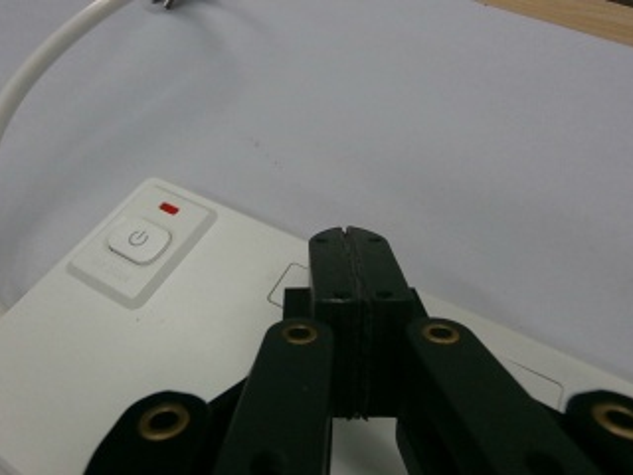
farthest of point (x=250, y=331) and point (x=580, y=272) = Point (x=580, y=272)
Euclidean distance point (x=250, y=331) to point (x=131, y=214) = 5.6 centimeters
nearer item, point (x=287, y=240) vs point (x=444, y=52) = Point (x=287, y=240)
